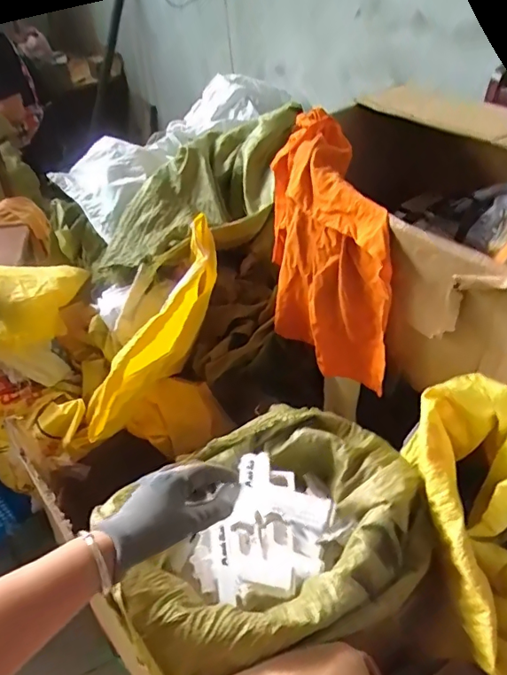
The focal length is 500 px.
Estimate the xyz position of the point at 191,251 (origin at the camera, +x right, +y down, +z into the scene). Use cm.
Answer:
(-13.6, -19.0, 109.1)

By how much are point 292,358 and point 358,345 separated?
19.05 inches

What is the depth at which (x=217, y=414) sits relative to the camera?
3.937ft

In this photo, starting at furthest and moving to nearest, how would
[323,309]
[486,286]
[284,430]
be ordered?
[323,309], [284,430], [486,286]

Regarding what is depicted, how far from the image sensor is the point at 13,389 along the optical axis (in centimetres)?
111.9

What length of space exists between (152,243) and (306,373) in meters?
0.603

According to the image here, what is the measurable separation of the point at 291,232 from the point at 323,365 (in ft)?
0.918

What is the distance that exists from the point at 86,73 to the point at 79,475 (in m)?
2.084

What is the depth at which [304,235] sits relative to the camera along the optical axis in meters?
0.897

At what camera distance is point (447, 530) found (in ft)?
2.262

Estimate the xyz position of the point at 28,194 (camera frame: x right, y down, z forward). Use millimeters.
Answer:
(-774, -493, 1708)

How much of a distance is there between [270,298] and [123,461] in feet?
1.559

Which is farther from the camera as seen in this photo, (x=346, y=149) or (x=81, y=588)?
(x=346, y=149)

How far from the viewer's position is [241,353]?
107.4 centimetres

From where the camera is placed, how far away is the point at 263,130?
4.216 feet

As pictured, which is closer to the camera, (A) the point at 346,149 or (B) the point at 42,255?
(A) the point at 346,149

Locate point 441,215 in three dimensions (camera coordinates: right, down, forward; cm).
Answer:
(41.4, -26.8, 109.1)

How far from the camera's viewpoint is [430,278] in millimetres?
743

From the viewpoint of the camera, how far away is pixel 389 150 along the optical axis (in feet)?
3.492

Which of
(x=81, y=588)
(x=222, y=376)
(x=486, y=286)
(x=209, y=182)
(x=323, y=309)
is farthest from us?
(x=209, y=182)

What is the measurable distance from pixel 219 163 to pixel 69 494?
0.931m

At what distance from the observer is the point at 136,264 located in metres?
1.156

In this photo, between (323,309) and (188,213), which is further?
(188,213)
